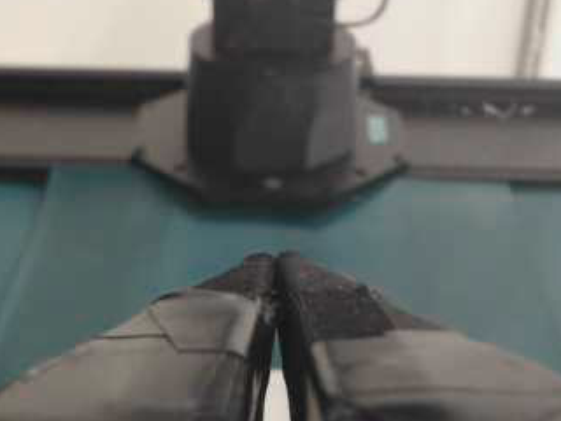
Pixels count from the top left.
the spot at (269, 248) or the spot at (472, 79) in front ... The spot at (269, 248).
the spot at (404, 360) depth ... 110 millimeters.
Distance (the spot at (404, 360), the spot at (463, 251)) ... 651 millimeters.
closer to camera (the spot at (463, 251) vs the spot at (41, 2)) ... The spot at (463, 251).
deeper of the spot at (65, 0) and the spot at (333, 88) ... The spot at (65, 0).
the spot at (65, 0) distance from the spot at (269, 248) ... 936 millimeters.
dist the spot at (472, 79) to the spot at (41, 2) ... 790 millimeters.
